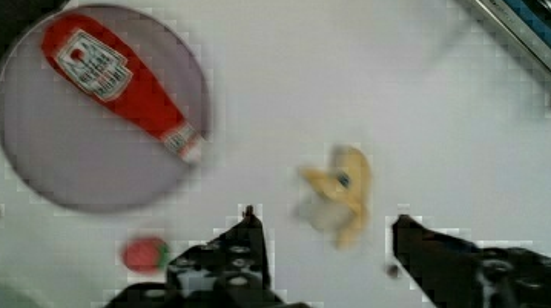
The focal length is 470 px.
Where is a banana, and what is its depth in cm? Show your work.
Location: (341, 193)
Endpoints: (330, 236), (334, 147)
Span in pixels = √((334 − 330)² + (236 − 147)²) = 89 px
Physical span ≈ 10.9 cm
Depth = focal length × physical span ÷ span in pixels = 470 × 10.9 ÷ 89 = 57.6 cm
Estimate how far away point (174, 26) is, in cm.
58.2
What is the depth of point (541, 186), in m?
0.592
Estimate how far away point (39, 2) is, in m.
1.270
